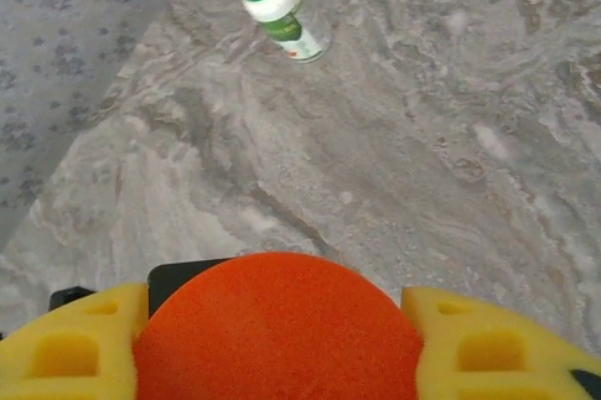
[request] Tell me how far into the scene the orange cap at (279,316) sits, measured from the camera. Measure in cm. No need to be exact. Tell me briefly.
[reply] Around 7 centimetres.
